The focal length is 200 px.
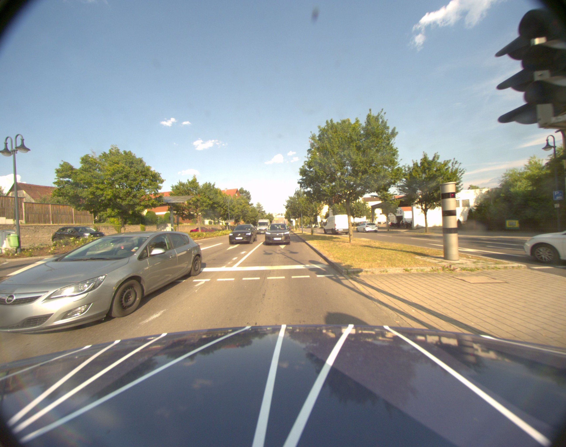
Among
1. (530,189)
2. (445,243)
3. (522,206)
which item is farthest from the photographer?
(530,189)

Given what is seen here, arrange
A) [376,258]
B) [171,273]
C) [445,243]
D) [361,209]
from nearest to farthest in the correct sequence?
[171,273]
[445,243]
[376,258]
[361,209]

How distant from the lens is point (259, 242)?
1800 centimetres

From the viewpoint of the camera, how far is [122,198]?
1549 cm

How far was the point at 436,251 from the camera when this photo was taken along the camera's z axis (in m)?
10.0

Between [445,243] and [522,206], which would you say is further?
[522,206]

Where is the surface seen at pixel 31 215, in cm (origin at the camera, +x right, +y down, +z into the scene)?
(-2838, -109, 2236)

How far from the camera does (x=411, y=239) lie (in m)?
16.5

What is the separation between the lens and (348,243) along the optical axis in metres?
13.2

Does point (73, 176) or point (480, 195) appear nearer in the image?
point (73, 176)

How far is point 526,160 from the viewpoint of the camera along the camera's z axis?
79.6ft

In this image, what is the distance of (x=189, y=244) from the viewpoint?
6.16m

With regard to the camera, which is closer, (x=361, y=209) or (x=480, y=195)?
(x=480, y=195)

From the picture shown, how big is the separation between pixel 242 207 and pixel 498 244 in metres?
41.5

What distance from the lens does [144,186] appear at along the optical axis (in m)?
16.3

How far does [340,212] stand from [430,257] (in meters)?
45.8

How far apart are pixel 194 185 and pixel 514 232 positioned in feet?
106

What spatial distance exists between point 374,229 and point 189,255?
2612 cm

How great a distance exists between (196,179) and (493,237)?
29.9m

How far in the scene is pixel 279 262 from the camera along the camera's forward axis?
8516 mm

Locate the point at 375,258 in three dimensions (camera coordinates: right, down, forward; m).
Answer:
(3.74, 1.34, 8.17)

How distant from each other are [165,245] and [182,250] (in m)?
0.63

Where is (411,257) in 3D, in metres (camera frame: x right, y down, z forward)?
(5.19, 1.30, 8.13)
